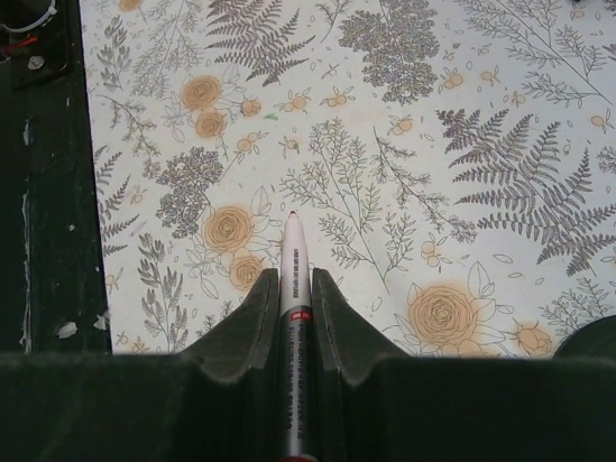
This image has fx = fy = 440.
> What's the camera depth reading for the white-and-red marker at (293, 274)?
(1) 3.8 cm (2) 2.0 cm (3) 7.2 cm (4) 13.7 cm
4
> How far into the scene is point (397, 80), counting from the camera?
(1) 37.3 cm (2) 65.6 cm
1
> Give me the range from the camera to point (324, 66).
(1) 19.2 cm (2) 9.3 cm (3) 39.3 cm (4) 4.6 cm
3
> Let me know the depth of point (524, 342).
(1) 52.4 cm (2) 27.8 cm
2
> how far is it point (14, 116) to the white-and-red marker at (293, 274)
(1) 45.4 cm (2) 21.7 cm (3) 4.9 cm (4) 10.3 cm
1
